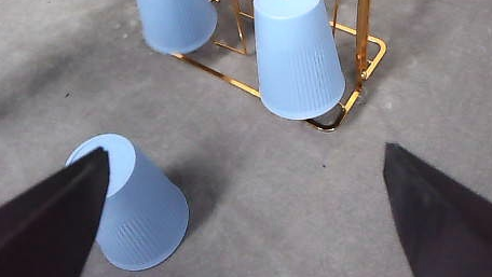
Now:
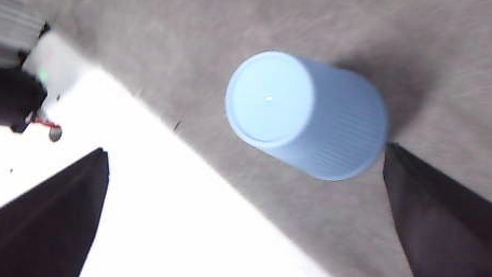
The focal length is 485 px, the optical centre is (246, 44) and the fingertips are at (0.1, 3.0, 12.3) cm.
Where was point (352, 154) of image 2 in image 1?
[158, 239]
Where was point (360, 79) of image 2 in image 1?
[173, 185]
